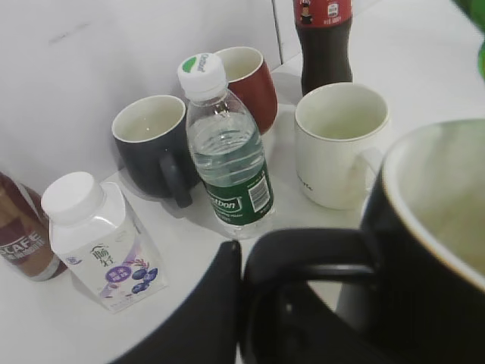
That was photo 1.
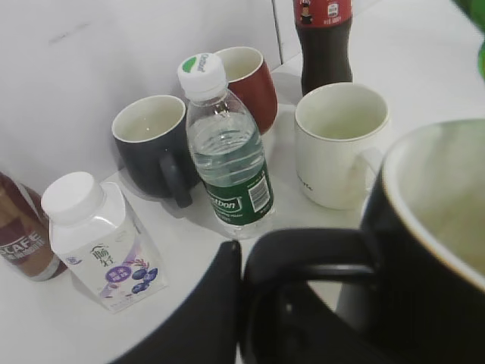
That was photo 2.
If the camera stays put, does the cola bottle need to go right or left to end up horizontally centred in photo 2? left
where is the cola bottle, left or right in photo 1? right
